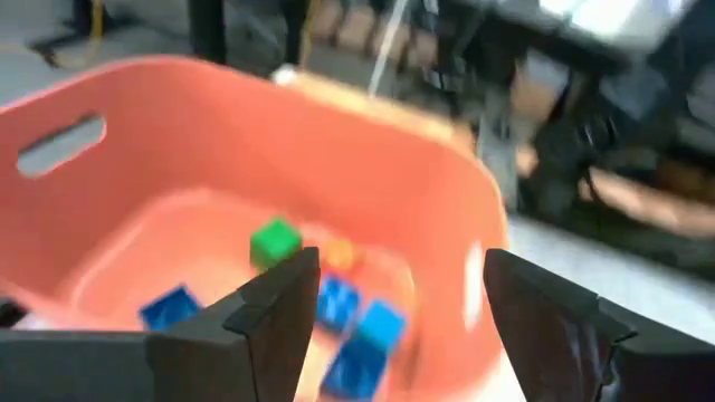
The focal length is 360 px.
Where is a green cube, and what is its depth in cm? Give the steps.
Location: (275, 241)
Opposite edges: (251, 256), (297, 227)
Span in the image = √((297 − 251)² + (256 − 227)²) = 54 px
Actual span ≈ 4.1 cm
Depth = focal length × actual span ÷ span in the image = 360 × 4.1 ÷ 54 = 27.3 cm
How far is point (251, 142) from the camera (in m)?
0.287
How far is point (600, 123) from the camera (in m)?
0.324
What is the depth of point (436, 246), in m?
0.278
